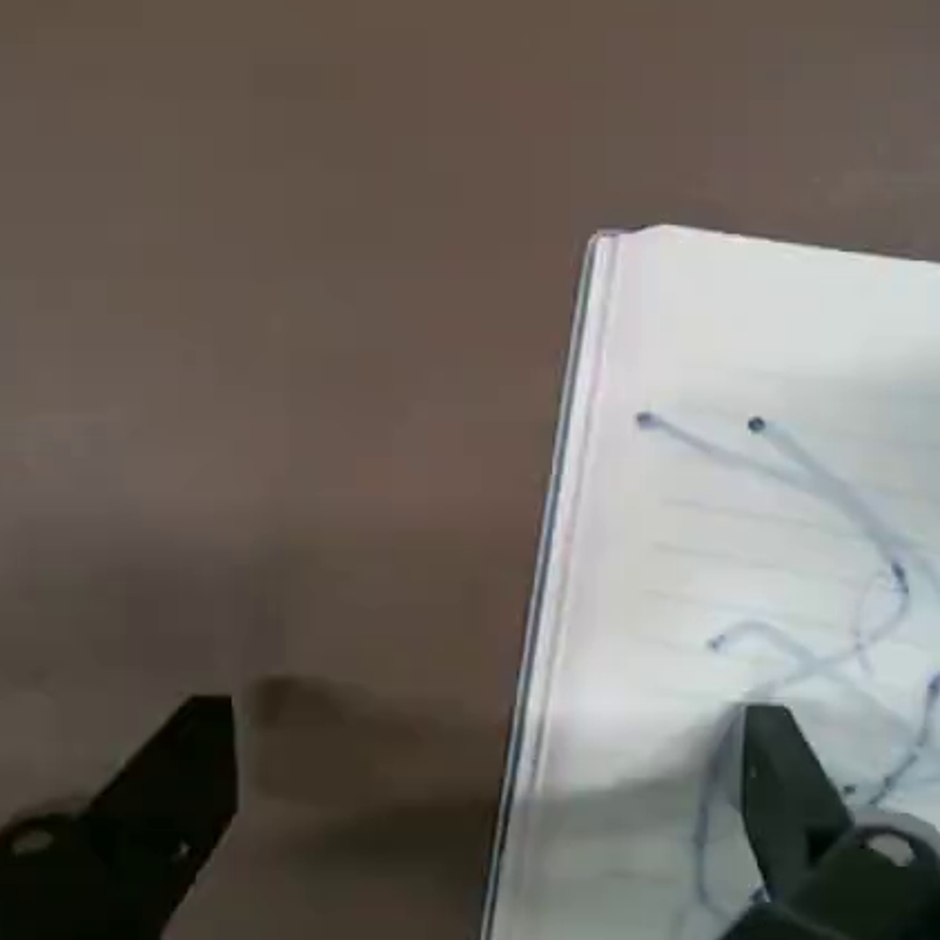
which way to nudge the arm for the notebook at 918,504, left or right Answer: right
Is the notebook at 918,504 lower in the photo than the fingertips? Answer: no
